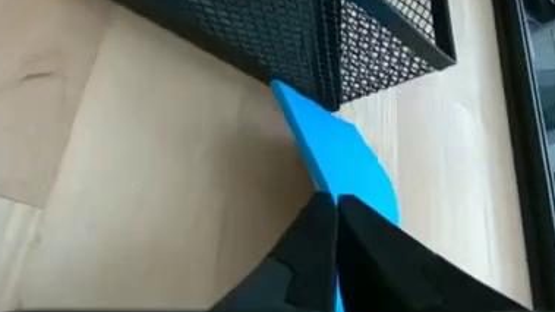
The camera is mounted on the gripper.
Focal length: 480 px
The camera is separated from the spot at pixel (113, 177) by 17.3 centimetres.
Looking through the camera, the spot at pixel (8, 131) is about 15.1 centimetres away.
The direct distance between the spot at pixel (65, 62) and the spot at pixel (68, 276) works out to 7.3 centimetres.
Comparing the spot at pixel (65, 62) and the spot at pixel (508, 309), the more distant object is the spot at pixel (65, 62).
